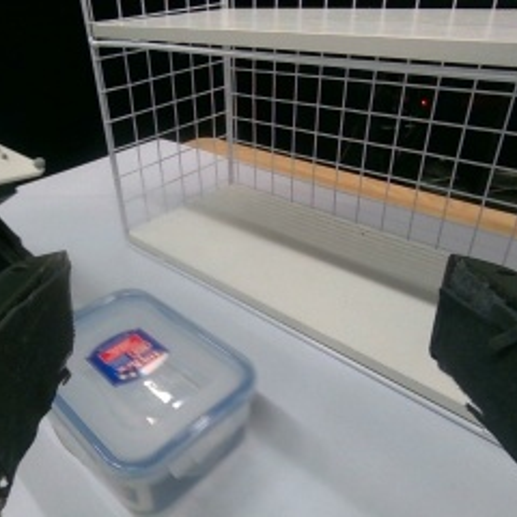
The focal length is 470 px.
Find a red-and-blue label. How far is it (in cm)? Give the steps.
Location: (132, 354)
Edge pixels: (108, 377), (148, 337)
Span in pixels = √((148 − 108)² + (377 − 337)²) = 57 px
Actual span ≈ 3.3 cm
Depth = focal length × actual span / span in pixels = 470 × 3.3 / 57 = 27.2 cm
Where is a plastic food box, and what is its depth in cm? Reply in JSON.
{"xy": [154, 399], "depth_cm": 23.0}
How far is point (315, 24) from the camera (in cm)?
29.9
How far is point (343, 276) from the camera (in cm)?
37.3
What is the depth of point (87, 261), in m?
0.446
